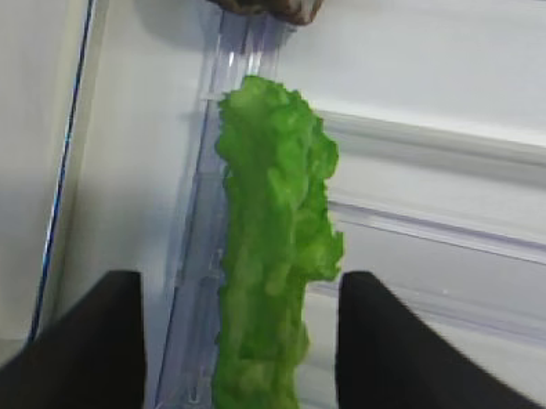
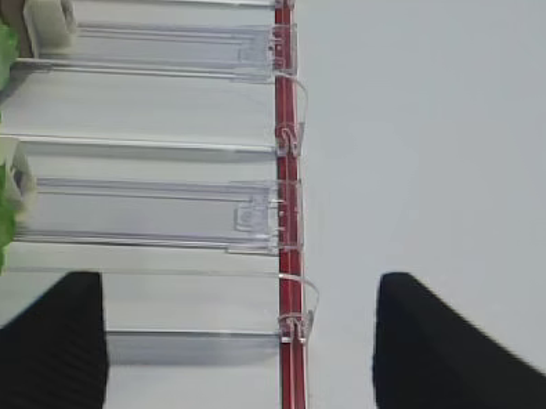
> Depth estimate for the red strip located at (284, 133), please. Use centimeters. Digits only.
36.6
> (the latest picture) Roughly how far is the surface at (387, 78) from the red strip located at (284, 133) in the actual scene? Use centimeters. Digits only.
7.7
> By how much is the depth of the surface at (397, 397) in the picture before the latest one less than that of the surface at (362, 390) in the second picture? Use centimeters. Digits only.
20.5
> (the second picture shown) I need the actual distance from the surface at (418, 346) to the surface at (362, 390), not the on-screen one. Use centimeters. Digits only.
20.2
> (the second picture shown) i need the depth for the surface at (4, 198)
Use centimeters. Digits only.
23.2
